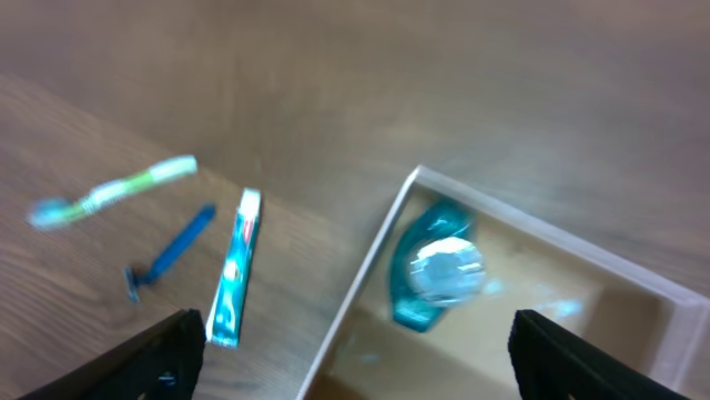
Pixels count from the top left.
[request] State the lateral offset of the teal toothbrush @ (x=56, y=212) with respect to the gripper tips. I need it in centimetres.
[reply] Left 32.2 cm
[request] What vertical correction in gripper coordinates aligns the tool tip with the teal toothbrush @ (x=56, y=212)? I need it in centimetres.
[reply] Down 10.3 cm
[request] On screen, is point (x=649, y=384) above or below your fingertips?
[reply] Below
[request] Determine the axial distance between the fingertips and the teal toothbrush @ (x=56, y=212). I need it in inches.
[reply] 10.6 in
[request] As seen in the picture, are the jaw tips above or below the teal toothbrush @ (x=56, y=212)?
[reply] Below
